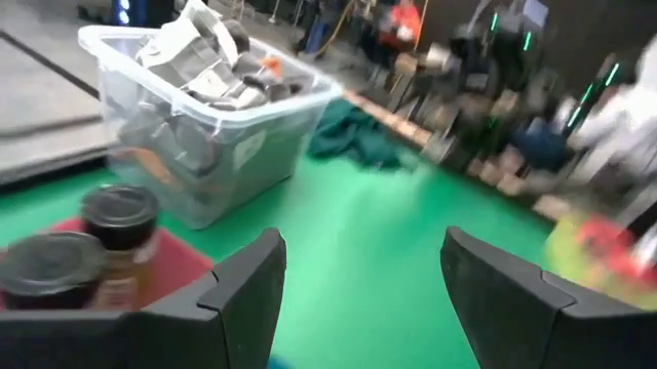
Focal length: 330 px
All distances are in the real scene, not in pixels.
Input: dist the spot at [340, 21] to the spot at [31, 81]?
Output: 3272 mm
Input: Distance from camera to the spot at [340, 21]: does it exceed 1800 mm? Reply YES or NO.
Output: YES
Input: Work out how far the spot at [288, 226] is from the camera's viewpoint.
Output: 424 mm
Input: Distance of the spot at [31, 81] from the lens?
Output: 1916 mm
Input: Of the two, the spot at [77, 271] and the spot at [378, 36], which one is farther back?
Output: The spot at [378, 36]
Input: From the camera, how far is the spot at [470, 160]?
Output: 744 mm
